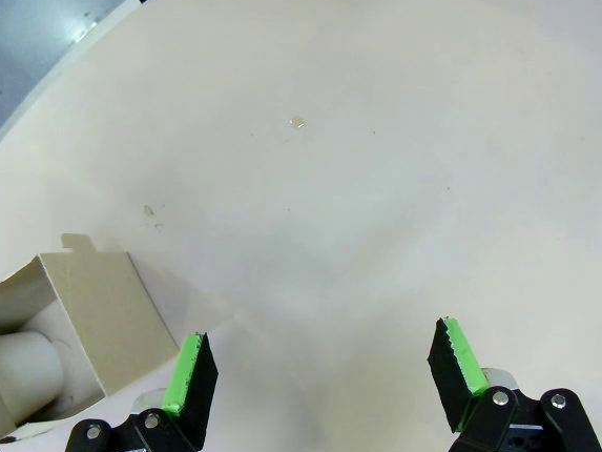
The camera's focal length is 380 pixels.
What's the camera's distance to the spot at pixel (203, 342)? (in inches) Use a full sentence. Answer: From where the picture was taken, the spot at pixel (203, 342) is about 5.0 inches away.
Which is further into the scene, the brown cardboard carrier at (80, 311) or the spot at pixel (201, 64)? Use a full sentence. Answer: Between the brown cardboard carrier at (80, 311) and the spot at pixel (201, 64), the more distant from the lens is the spot at pixel (201, 64).
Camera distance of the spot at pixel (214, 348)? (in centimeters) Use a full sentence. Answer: The depth of the spot at pixel (214, 348) is 23.9 centimeters.
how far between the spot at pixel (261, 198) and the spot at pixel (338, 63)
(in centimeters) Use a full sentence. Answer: The real-world distance between the spot at pixel (261, 198) and the spot at pixel (338, 63) is approximately 10.7 centimeters.
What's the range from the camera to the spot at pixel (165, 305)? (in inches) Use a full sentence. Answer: Measured from the camera, the spot at pixel (165, 305) is 9.7 inches away.
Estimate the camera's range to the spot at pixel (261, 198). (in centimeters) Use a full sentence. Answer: Measured from the camera, the spot at pixel (261, 198) is 24.4 centimeters away.
